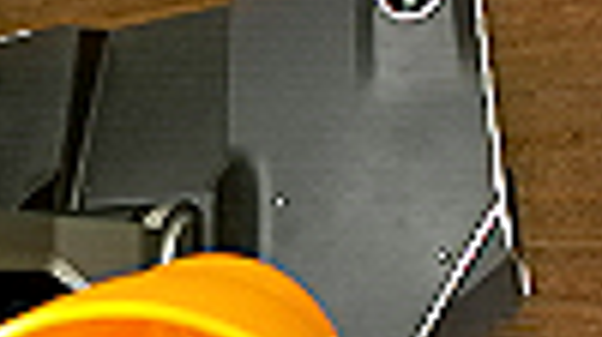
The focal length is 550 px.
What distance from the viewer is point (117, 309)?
0.10 meters

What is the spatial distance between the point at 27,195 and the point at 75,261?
9.88 inches

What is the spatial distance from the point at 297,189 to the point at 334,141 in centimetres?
5.1

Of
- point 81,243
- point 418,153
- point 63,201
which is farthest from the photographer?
point 63,201

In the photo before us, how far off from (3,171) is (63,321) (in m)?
0.55

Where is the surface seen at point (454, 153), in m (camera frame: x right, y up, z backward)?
(0.120, 0.012, -0.440)

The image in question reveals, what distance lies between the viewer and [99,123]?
1.961ft

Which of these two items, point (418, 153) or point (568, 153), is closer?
point (418, 153)

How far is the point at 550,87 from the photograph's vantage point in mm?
579

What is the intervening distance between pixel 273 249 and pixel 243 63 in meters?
0.18

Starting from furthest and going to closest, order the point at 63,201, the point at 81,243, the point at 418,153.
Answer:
the point at 63,201 > the point at 418,153 > the point at 81,243

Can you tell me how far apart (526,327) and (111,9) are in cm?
64.6

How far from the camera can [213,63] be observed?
0.58 metres

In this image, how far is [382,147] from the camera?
45.5 centimetres

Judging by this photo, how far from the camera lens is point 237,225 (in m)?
0.46

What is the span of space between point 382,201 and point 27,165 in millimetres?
382

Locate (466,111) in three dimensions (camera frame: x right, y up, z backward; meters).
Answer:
(0.131, 0.046, -0.447)

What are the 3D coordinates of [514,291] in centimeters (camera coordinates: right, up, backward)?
(18.6, -10.9, -49.1)

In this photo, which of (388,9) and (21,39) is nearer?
(388,9)

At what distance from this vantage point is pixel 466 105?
17.66 inches

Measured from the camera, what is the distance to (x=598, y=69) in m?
0.59

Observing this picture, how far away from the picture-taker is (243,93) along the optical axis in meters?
0.50

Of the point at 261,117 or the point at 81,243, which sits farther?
the point at 261,117
